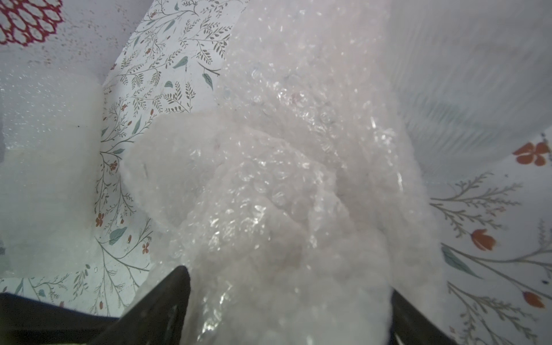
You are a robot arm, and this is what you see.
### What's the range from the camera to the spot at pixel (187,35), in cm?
Roughly 33.0 cm.

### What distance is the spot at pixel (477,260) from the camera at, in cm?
That's 11.7 cm.

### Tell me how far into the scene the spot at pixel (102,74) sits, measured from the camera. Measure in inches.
That's 17.7 in.

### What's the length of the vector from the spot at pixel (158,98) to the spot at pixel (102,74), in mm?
Best guess: 278 mm.

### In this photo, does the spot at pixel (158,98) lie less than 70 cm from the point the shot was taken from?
yes

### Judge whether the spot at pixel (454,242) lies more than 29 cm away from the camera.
no

